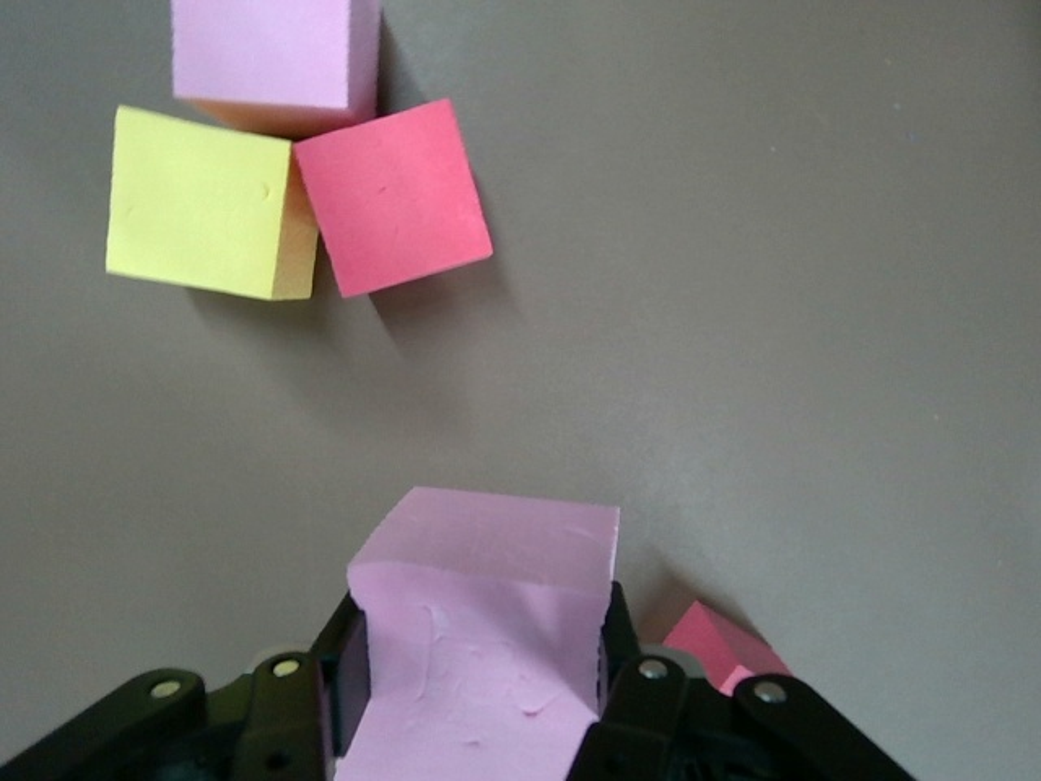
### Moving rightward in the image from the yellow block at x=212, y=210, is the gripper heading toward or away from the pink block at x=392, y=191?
toward

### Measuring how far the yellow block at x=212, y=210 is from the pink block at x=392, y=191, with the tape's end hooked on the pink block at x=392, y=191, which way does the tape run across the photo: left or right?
left

